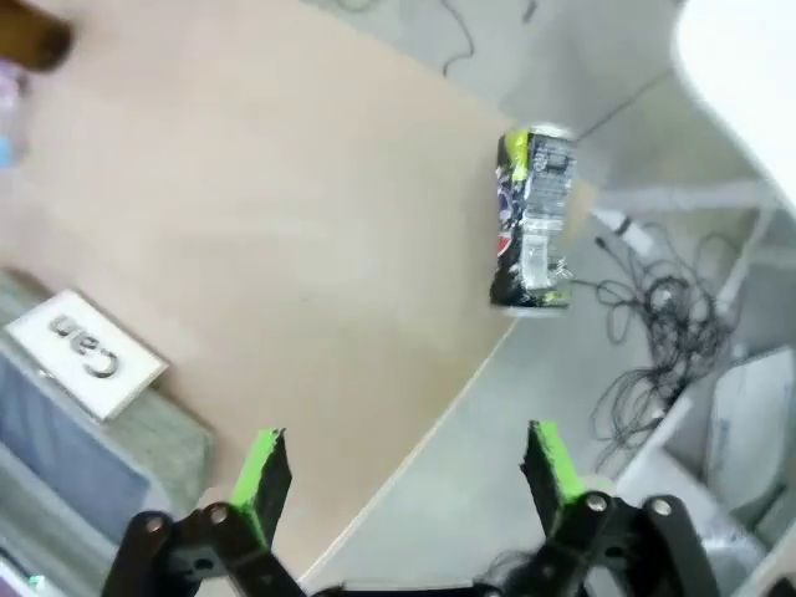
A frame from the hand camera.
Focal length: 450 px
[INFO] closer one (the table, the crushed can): The crushed can.
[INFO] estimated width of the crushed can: 3.9 cm.
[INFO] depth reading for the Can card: 26.6 cm.
